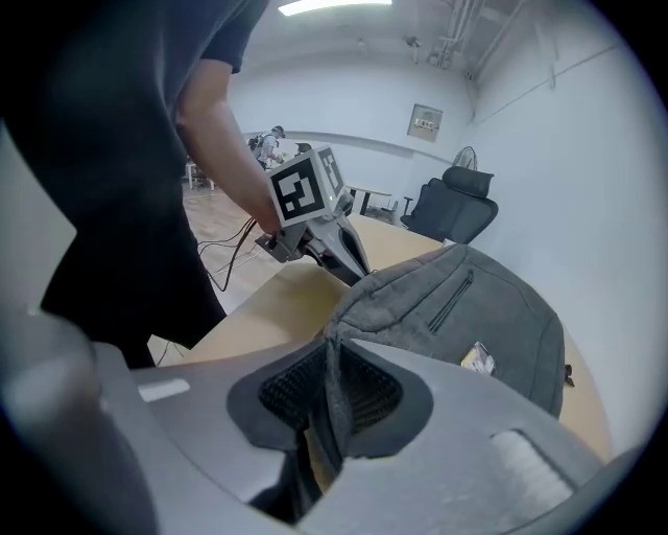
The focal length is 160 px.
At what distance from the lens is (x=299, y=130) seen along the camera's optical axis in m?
2.213

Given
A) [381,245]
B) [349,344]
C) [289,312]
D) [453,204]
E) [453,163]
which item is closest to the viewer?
[349,344]

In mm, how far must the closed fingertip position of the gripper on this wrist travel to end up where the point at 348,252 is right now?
125

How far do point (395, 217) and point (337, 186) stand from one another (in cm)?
247.3

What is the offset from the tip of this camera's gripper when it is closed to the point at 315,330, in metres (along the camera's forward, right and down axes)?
(0.073, -0.015, 0.032)

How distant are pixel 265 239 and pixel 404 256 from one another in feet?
1.094

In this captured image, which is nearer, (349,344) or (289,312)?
(349,344)

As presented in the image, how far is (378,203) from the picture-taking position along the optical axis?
239.2 centimetres

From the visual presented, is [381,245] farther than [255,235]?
No

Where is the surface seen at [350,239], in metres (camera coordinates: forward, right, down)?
(0.237, 0.025, -0.031)

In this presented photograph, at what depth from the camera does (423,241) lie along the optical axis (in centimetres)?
51.0

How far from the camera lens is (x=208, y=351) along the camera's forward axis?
130mm

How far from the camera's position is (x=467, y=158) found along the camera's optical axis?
871 millimetres

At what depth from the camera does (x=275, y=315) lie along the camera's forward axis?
0.187m

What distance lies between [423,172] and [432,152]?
340 millimetres

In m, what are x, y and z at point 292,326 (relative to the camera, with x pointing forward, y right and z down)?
(0.179, -0.050, 0.080)

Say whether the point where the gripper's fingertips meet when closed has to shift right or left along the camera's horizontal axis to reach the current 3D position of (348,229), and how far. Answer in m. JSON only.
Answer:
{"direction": "right", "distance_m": 0.029}

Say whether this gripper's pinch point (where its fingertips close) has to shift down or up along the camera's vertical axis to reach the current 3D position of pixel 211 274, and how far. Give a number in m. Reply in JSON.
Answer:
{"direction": "down", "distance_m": 0.076}

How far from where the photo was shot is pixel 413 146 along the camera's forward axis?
6.032ft

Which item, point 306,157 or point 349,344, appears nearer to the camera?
point 349,344

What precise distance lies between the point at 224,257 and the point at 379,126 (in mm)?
2666

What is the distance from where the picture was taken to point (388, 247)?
42.4 cm

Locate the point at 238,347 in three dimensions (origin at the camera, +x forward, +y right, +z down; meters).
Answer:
(0.144, -0.104, 0.095)

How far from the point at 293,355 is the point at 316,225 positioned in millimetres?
134

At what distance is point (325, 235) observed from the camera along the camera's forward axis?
0.186 m

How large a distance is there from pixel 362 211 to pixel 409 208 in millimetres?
815

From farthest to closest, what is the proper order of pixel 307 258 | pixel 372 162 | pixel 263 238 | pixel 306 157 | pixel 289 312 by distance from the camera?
pixel 372 162
pixel 307 258
pixel 263 238
pixel 289 312
pixel 306 157
